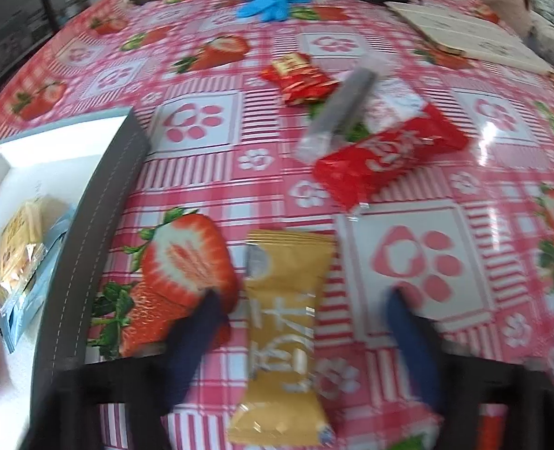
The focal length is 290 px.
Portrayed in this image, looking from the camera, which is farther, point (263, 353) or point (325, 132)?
point (325, 132)

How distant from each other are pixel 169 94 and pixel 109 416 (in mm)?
237

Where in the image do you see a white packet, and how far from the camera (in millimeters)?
(391, 100), 163 millimeters

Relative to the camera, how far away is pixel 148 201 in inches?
6.21

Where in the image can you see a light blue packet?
(37, 289)

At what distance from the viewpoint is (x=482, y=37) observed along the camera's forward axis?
267 mm

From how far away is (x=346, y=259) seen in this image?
13.0 cm

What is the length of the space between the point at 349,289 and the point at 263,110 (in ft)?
0.449

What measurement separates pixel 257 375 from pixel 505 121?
0.262 m

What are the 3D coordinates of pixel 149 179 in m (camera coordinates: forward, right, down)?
(0.166, -0.080, -0.028)

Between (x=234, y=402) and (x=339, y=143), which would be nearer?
(x=234, y=402)

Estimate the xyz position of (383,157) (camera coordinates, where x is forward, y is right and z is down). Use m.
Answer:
(0.134, 0.053, -0.034)

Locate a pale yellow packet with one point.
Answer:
[23,247]

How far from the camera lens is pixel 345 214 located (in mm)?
143

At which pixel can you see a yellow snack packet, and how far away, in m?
(284,335), 0.100 m

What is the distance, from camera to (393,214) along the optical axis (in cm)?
14.0

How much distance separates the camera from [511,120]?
178 millimetres

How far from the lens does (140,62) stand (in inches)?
10.66

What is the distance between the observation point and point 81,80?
0.917ft

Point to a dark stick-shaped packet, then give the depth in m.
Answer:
(340,112), 0.157 m

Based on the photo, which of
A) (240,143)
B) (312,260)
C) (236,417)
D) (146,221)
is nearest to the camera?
(236,417)

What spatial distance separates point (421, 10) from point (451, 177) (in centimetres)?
36.6
